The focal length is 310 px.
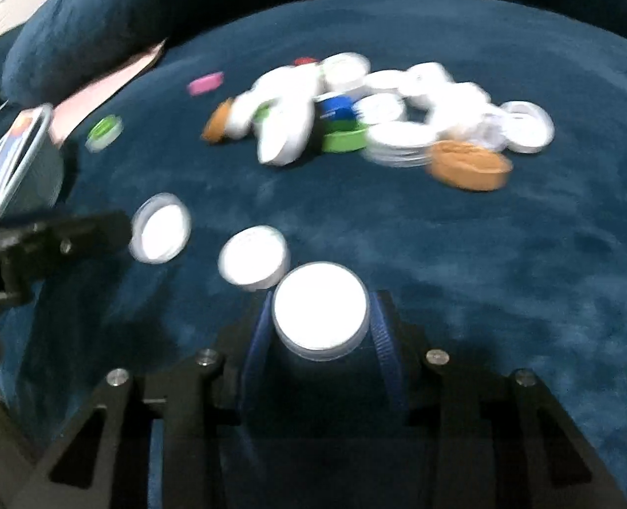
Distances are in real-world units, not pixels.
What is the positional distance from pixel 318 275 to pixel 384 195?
0.053 meters

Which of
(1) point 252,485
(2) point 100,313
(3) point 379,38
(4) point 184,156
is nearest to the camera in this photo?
(1) point 252,485

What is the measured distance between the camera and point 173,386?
0.070 m

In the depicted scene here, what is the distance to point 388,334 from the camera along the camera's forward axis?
93mm

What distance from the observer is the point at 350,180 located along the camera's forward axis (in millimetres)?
152

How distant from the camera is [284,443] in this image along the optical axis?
106 millimetres

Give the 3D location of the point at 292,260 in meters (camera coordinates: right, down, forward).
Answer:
(-0.010, 0.003, 0.143)

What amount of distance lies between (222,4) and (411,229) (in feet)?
1.720

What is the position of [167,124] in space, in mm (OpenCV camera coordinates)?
(-135, -116, 236)

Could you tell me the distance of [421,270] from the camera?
0.125m

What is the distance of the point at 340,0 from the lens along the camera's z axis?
35.2cm

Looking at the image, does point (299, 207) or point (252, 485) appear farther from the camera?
point (299, 207)

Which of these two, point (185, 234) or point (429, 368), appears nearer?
point (429, 368)

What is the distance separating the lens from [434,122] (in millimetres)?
153

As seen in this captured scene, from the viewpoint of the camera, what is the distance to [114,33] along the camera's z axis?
14.04 inches

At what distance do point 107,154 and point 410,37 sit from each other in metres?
0.340

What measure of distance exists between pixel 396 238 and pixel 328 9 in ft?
1.334

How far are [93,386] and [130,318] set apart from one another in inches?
2.08

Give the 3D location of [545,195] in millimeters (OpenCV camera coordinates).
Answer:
(126, -29, 128)

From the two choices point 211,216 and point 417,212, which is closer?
point 417,212

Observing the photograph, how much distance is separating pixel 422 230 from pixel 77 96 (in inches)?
28.13

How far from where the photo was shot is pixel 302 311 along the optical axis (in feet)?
0.382

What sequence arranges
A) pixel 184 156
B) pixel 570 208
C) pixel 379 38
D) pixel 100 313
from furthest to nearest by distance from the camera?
pixel 379 38 > pixel 184 156 > pixel 100 313 > pixel 570 208
